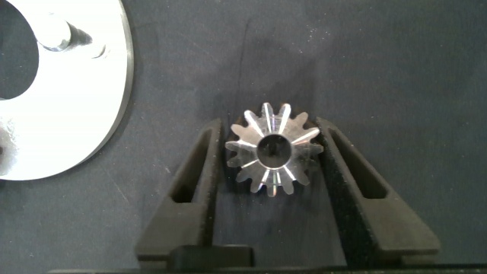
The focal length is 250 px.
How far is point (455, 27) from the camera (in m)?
0.12
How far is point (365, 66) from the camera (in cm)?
12.2
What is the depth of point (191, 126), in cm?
13.3
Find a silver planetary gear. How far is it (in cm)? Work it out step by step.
Position in the image: (275, 148)
Edge pixels: (254, 192), (290, 106)
Size in the image = sqrt((290 - 254)**2 + (192 - 106)**2) = 93 px
Physical size ~ 4.2 cm
Distance = focal length * physical size / size in the image = 250 * 4.2 / 93 = 11.3 cm
